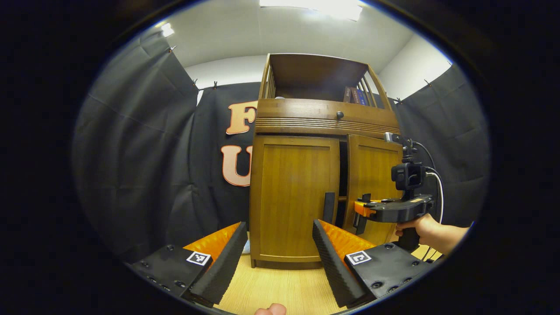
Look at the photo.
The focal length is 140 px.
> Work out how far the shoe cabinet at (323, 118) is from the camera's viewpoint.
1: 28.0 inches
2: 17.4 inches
2
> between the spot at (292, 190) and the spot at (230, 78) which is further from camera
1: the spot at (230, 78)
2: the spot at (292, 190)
1
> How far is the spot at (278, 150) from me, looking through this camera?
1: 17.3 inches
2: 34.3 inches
1
